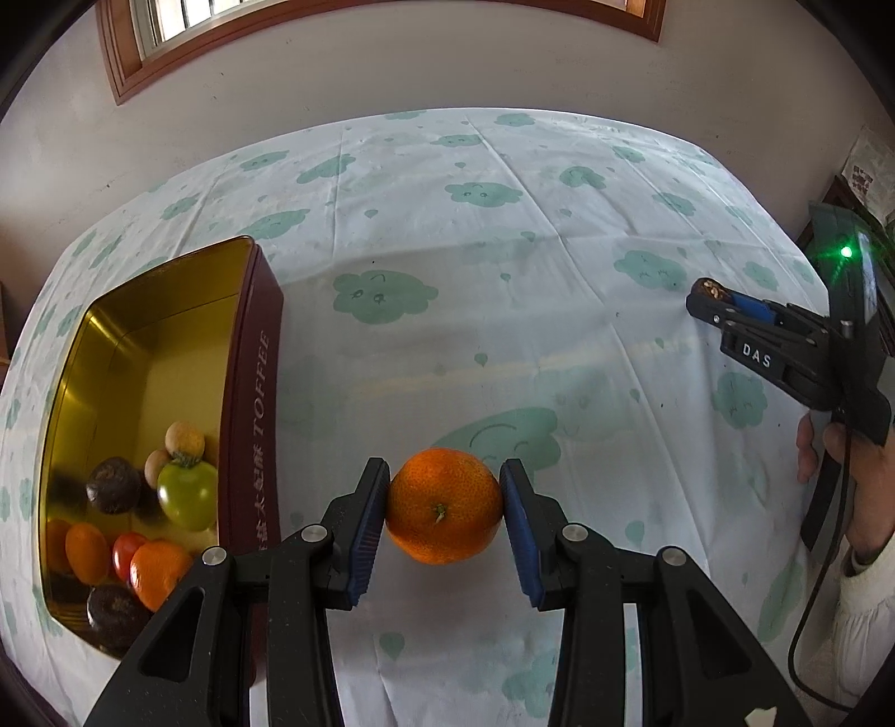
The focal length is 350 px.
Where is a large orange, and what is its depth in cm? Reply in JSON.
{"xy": [446, 501], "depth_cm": 9.6}
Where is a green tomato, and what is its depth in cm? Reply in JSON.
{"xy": [188, 490], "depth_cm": 12.0}
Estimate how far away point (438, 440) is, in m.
0.165
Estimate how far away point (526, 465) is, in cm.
15.9
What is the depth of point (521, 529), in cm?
8.1
